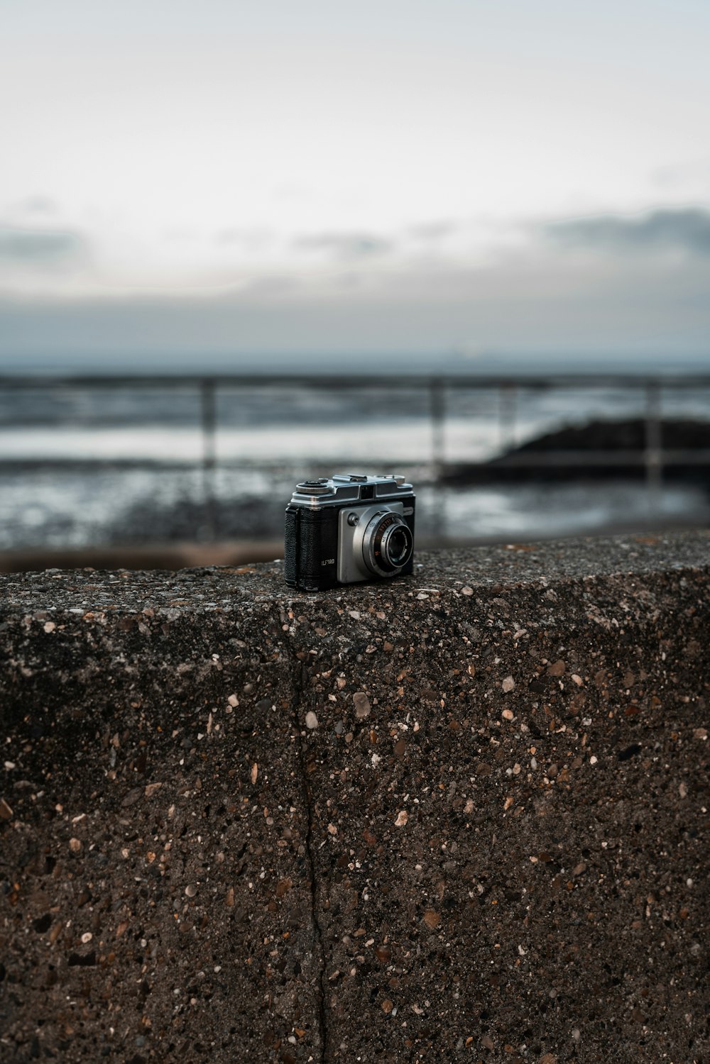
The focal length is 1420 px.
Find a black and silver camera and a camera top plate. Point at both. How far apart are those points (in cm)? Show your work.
Black and silver camera: at (348, 531), depth ≈ 119.5 cm
Camera top plate: at (349, 489), depth ≈ 121.0 cm
Offset in the image plane ≈ 3.5 cm
Depth offset = 121.0 - 119.5 = 1.5 cm
Straight-line distance = sqrt(offset in the image plane^2 + depth offset^2) = sqrt(3.5^2 + 1.5^2) = 3.8 cm
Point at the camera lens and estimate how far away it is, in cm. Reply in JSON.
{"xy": [386, 544], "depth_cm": 119.6}
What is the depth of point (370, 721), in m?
1.108
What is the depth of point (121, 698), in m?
1.044
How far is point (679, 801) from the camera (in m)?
1.209
